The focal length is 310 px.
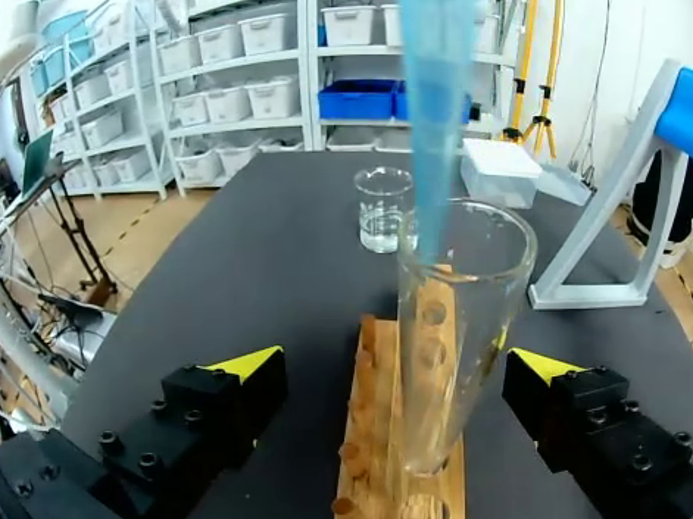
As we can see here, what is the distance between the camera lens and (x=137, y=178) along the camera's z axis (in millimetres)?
2376

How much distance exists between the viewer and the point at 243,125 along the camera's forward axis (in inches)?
69.98

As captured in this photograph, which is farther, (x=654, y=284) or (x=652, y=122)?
(x=654, y=284)

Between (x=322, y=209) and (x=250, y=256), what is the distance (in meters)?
0.132

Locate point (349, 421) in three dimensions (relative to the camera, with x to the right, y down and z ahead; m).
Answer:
(-0.002, 0.116, 0.202)

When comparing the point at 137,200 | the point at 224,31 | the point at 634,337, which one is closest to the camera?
the point at 634,337

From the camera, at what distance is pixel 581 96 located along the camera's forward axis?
1.576 meters

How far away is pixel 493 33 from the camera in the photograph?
45.68 inches

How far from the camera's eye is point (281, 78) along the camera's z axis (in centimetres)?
170.6

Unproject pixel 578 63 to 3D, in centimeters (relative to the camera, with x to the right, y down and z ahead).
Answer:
(161.5, -142.4, 142.8)

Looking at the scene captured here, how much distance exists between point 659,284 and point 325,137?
2326 mm

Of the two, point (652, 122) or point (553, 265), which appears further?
point (553, 265)

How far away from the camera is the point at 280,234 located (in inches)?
16.21

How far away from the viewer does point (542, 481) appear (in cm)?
14.7

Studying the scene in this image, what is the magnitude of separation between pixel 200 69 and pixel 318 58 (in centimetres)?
80.5

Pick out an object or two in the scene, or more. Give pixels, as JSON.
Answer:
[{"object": "test tube", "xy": [458, 299]}]

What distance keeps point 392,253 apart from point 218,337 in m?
0.216

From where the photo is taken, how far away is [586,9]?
44.34 inches
